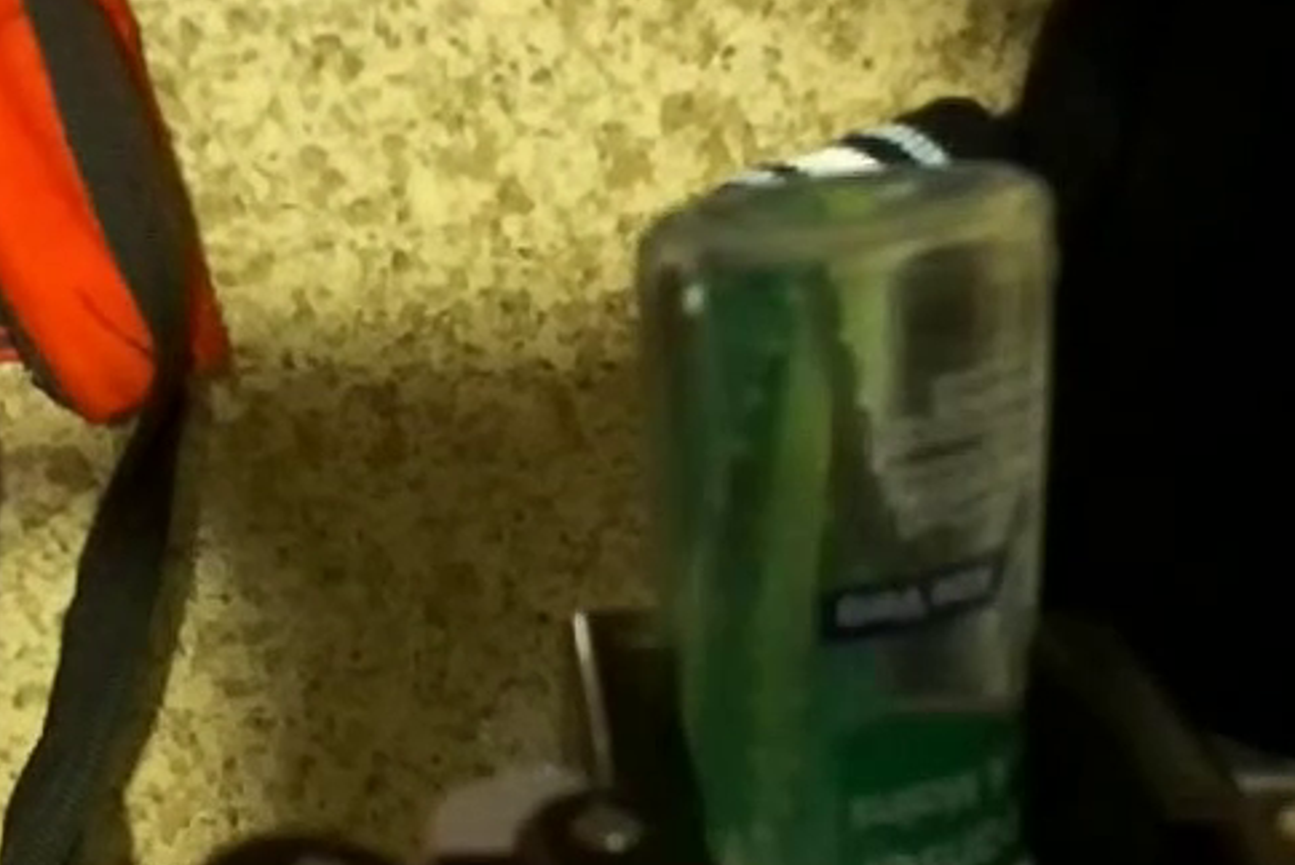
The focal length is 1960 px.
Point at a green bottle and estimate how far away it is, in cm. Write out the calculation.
Location: (841, 290)
Edge pixels: (678, 666), (1026, 666)
Span in pixels = 1026 − 678 = 348 px
True span ≈ 2.7 cm
Depth = focal length × true span ÷ span in pixels = 1960 × 2.7 ÷ 348 = 15.2 cm
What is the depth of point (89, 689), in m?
0.316
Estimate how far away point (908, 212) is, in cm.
14.4
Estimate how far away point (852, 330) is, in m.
0.140
